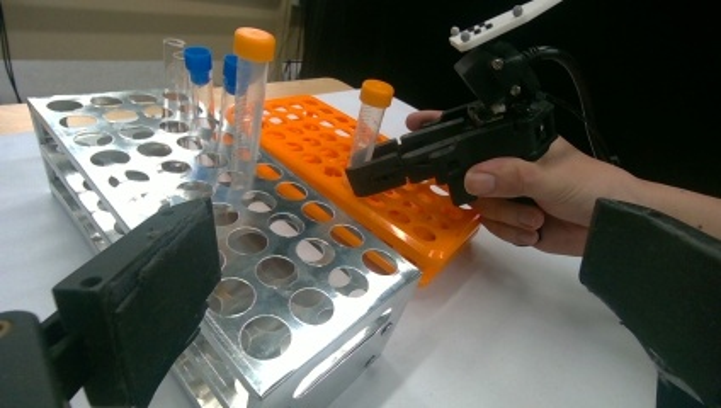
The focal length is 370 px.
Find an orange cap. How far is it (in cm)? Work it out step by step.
Location: (254, 45)
Endpoints: (235, 42), (274, 47)
Size in pixels = √((274 − 235)² + (47 − 42)²) = 39 px
True size ≈ 1.9 cm
Distance from the camera = focal length × true size / size in pixels = 370 × 1.9 / 39 = 18.0 cm
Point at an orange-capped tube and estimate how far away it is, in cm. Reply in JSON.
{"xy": [376, 90], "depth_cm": 23.4}
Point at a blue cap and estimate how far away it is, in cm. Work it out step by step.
Location: (199, 55)
Endpoints: (198, 46), (198, 84)
Size in pixels = 84 − 46 = 38 px
True size ≈ 2.2 cm
Distance from the camera = focal length × true size / size in pixels = 370 × 2.2 / 38 = 21.4 cm
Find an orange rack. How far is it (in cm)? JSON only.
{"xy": [412, 216], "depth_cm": 27.5}
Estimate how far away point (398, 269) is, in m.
0.19
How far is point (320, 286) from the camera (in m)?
0.17
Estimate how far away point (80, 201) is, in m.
0.21
